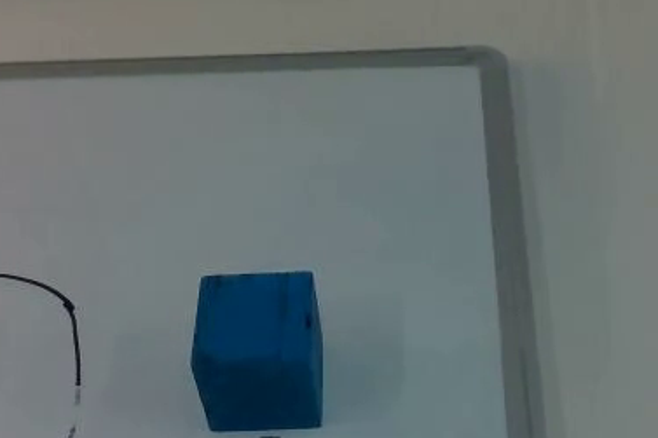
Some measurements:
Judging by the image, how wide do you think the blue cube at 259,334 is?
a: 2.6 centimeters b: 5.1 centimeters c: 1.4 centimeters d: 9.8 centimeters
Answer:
b
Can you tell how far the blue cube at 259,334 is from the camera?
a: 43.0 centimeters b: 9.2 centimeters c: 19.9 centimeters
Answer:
a
